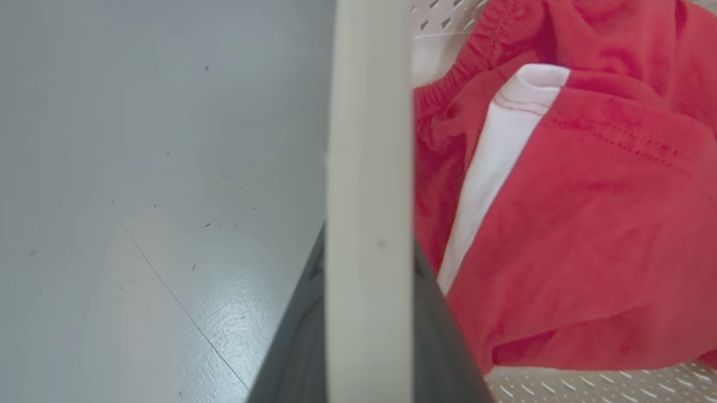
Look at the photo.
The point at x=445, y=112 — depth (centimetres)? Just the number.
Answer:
16
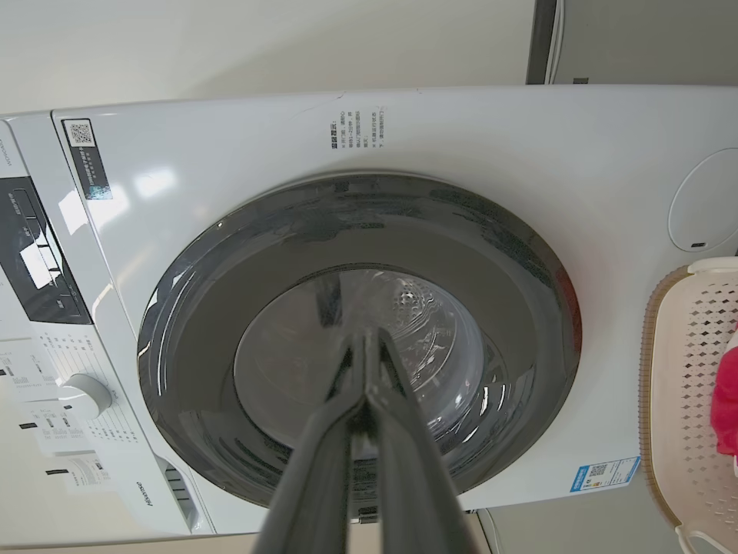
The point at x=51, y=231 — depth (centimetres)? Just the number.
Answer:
35
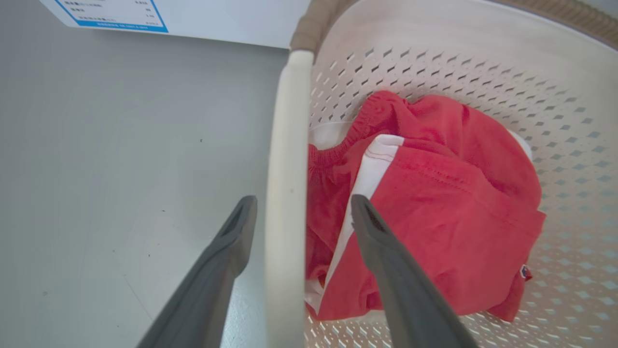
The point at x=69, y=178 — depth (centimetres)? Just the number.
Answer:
19
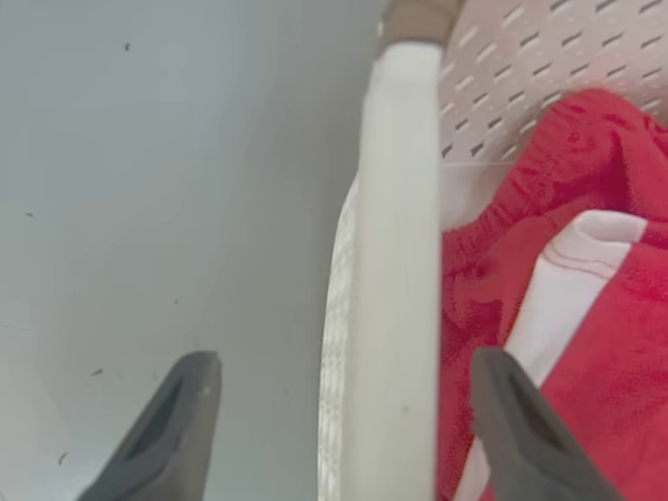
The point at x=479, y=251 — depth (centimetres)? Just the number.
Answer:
20
